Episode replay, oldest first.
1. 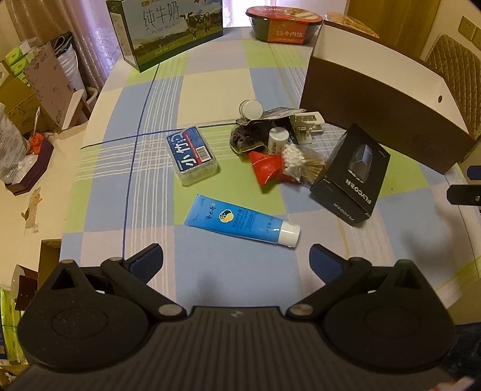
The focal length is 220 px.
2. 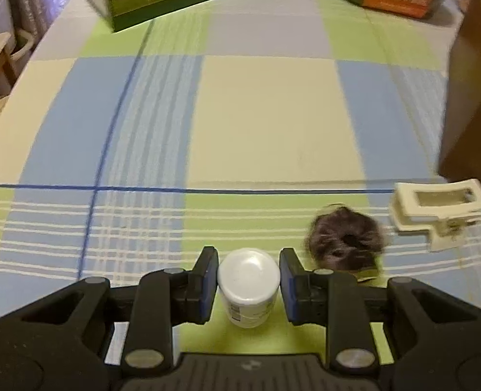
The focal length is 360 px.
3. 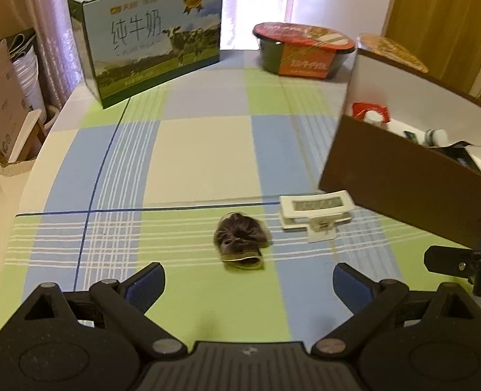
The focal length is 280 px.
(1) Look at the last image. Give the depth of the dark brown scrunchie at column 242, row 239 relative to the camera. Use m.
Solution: The dark brown scrunchie at column 242, row 239 sits about 0.270 m away.
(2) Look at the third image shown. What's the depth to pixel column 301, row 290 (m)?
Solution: About 0.269 m from the camera.
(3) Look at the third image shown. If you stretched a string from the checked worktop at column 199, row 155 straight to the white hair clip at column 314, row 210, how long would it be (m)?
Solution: The distance is about 0.174 m.
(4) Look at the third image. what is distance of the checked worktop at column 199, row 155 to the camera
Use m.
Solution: About 0.382 m from the camera.
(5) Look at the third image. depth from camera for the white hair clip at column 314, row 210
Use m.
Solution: I'd estimate 0.310 m.
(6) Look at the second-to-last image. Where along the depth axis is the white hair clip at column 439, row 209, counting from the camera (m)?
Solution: It's roughly 0.244 m from the lens.
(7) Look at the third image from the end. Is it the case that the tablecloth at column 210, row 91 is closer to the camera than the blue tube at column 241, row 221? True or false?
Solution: False
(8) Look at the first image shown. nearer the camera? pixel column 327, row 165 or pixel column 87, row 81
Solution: Pixel column 327, row 165 is the nearer one.
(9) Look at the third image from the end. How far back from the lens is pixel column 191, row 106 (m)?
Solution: The depth is 0.396 m.
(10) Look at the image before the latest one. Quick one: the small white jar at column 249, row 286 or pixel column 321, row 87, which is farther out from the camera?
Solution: Pixel column 321, row 87.
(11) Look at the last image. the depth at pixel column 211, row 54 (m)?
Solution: 0.535 m.
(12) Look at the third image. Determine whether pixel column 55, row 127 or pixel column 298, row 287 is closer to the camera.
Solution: pixel column 298, row 287
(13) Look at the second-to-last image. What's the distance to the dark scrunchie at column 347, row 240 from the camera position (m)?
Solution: Looks like 0.229 m.
